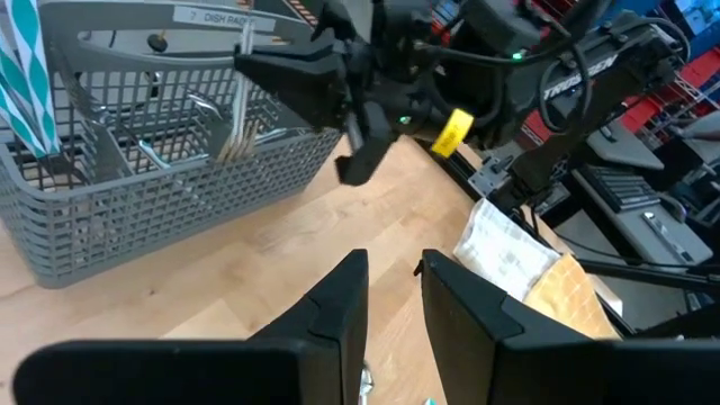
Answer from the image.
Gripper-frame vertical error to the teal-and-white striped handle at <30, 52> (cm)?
The gripper's vertical error to the teal-and-white striped handle at <30, 52>, expressed in its own frame, is 7 centimetres up.
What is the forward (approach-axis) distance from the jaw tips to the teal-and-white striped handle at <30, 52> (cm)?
For the fingertips to be even with the teal-and-white striped handle at <30, 52>, the arm must advance 12 centimetres.
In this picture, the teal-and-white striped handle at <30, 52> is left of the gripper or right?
For alignment with the teal-and-white striped handle at <30, 52>, the direction of travel is left.
